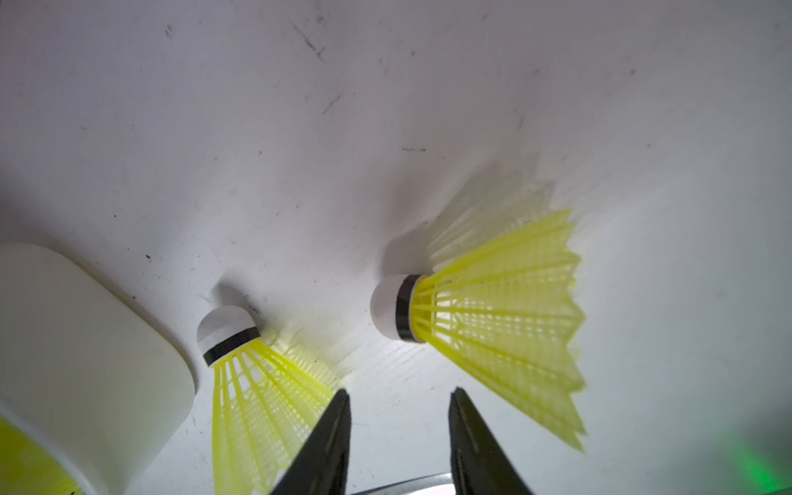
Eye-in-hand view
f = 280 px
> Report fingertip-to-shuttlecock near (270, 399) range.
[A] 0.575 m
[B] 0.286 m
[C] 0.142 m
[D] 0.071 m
D
